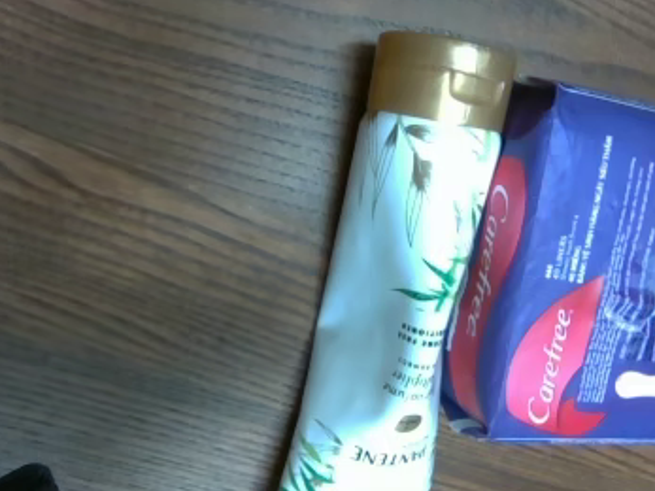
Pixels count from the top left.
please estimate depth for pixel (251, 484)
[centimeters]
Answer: about 24.9 cm
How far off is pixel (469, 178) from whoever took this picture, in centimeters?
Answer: about 19.4 cm
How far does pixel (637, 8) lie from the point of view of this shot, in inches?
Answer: about 9.8 in
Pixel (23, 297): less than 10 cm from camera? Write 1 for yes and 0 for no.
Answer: 0
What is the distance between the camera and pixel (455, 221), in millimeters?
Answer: about 196 mm
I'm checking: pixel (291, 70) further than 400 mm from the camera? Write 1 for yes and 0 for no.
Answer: 0
